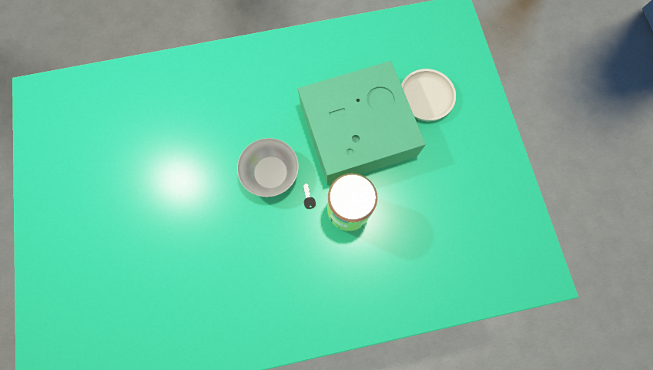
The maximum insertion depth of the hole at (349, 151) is 0.4 centimetres.
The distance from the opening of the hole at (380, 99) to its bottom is 0.5 centimetres.
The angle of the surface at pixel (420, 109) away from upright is 90°.
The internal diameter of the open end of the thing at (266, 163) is 10.1 centimetres.
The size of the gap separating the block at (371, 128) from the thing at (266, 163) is 3.7 centimetres.
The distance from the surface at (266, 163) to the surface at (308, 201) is 10.3 centimetres.
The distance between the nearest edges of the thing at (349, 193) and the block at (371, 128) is 1.8 centimetres.
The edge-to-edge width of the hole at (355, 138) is 1.4 centimetres.
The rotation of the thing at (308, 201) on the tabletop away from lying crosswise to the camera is 77°.
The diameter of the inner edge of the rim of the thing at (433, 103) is 9.5 centimetres.
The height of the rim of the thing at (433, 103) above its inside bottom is 1.4 centimetres.
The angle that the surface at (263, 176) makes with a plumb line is 90°.
